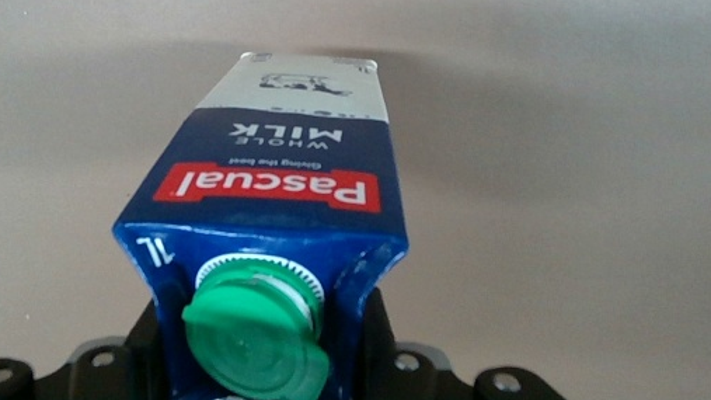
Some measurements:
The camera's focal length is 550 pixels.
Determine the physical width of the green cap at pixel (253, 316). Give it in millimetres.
35 millimetres
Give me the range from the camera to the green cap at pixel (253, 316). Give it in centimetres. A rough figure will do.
12 centimetres
